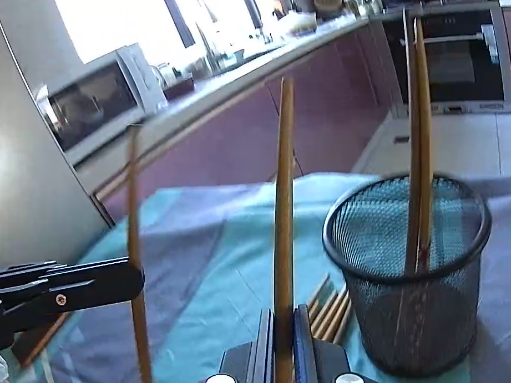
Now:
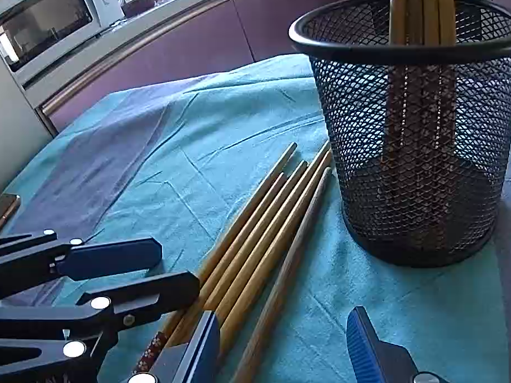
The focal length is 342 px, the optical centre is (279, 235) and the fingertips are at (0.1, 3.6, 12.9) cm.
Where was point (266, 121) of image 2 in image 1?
[305, 248]
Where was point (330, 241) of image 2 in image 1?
[352, 358]
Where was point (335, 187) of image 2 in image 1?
[355, 319]
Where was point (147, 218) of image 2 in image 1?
[212, 329]
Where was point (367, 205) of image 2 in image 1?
[373, 340]
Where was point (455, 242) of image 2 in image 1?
[436, 360]
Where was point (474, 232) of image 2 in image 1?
[452, 351]
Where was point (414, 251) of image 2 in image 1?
[406, 369]
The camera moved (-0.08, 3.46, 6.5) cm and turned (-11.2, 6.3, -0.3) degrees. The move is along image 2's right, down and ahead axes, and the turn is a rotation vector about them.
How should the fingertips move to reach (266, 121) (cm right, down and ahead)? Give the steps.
Match in image 1: (305, 248)
Lens distortion: too large to triangulate
Estimated depth ~ 23.5 cm
Right of the camera ~ -1.0 cm
Down from the camera ~ -8.2 cm
From the fingertips = (right, down, depth) - fingertips = (-1.0, -8.2, 23.5) - (0.1, 3.6, 12.9) = (-1.1, -11.8, 10.6) cm
Would closing now pinch that exact spot? no
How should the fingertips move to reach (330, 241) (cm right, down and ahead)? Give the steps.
Match in image 1: (352, 358)
Lens distortion: too large to triangulate
Estimated depth ~ 15.0 cm
Right of the camera = (x - centre x) * depth / focal length = (330 - 279) * 15.0 / 342 = 2.2 cm
Down from the camera = (y - centre y) * depth / focal length = (241 - 235) * 15.0 / 342 = 0.3 cm
From the fingertips = (right, down, depth) - fingertips = (2.2, 0.3, 15.0) - (0.1, 3.6, 12.9) = (2.1, -3.3, 2.1) cm
Would closing now pinch that exact spot? no
